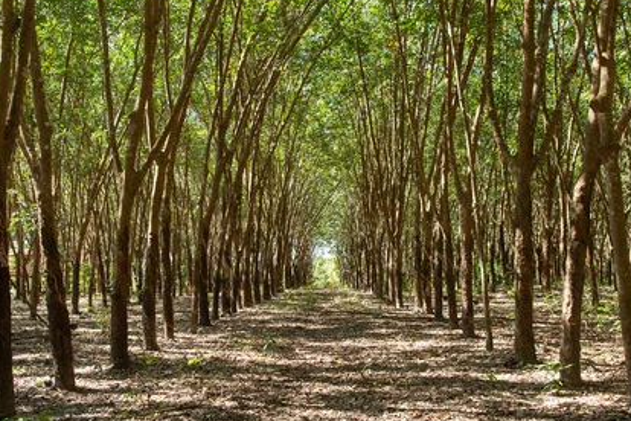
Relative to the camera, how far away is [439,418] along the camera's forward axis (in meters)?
6.78

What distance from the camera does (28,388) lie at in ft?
26.6

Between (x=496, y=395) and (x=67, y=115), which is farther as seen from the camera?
(x=67, y=115)

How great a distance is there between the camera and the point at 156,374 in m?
9.13

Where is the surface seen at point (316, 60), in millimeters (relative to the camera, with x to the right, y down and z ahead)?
(14, -3554, 15872)

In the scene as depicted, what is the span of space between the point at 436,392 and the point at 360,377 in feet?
4.82

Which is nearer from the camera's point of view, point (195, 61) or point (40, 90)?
point (40, 90)

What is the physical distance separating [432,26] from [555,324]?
6.86 m

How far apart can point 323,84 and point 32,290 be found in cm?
1098

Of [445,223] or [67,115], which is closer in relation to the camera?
[445,223]

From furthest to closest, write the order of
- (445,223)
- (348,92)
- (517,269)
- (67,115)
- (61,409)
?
(348,92) → (67,115) → (445,223) → (517,269) → (61,409)

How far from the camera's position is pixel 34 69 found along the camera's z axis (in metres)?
7.90

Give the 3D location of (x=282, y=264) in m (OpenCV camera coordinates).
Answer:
(-1.73, 2.85, 35.29)

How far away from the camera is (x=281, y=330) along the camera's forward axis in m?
15.0

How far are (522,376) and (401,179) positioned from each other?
10.5m

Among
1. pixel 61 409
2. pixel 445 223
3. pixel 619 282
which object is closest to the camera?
pixel 619 282

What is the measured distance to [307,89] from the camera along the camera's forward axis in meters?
23.1

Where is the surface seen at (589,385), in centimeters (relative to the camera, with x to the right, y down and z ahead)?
(314, 200, 779)

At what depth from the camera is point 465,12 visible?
33.9 feet

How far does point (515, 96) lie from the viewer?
56.1 ft

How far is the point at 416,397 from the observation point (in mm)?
7842

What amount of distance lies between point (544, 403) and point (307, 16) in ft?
34.2

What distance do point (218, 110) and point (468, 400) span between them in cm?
879
